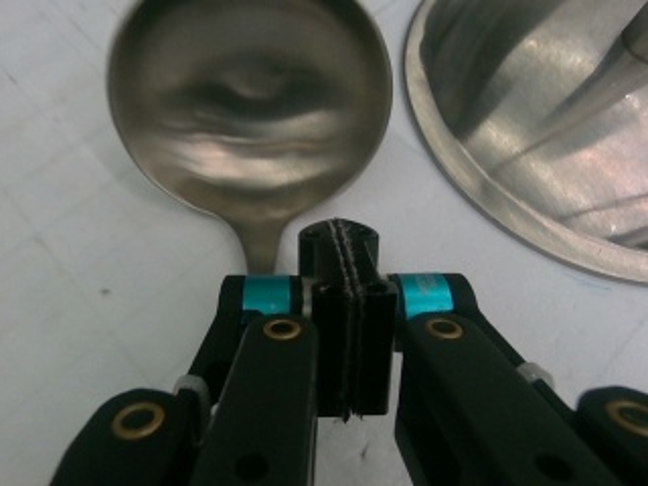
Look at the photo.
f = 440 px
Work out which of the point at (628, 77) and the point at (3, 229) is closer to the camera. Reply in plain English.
The point at (3, 229) is closer to the camera.
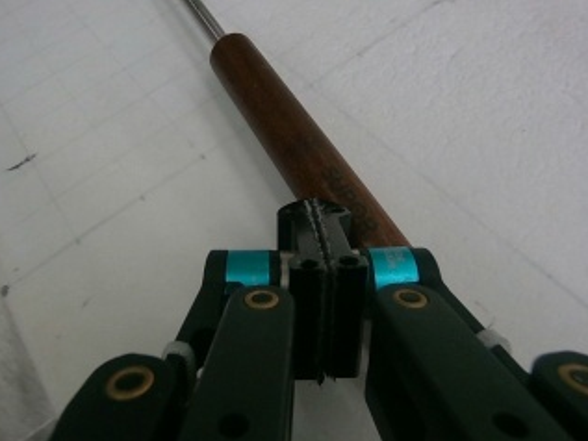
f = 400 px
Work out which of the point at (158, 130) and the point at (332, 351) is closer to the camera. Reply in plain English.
The point at (332, 351) is closer to the camera.
